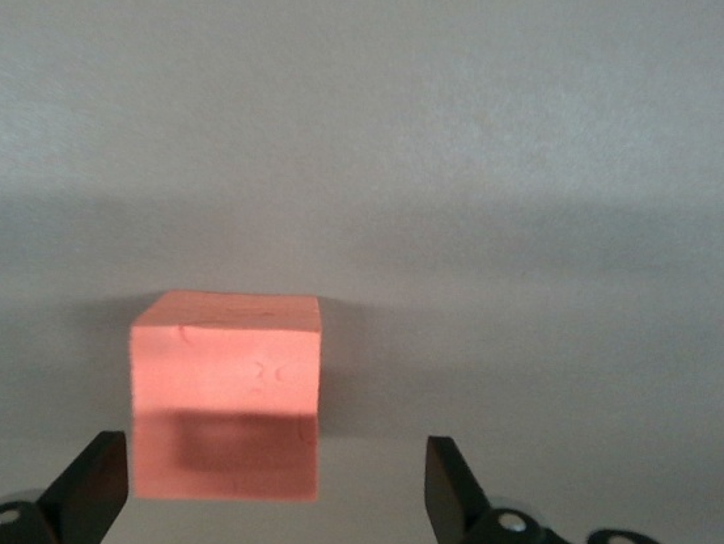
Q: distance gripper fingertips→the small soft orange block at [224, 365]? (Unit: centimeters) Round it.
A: 4
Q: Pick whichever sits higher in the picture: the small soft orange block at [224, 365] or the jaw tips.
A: the small soft orange block at [224, 365]
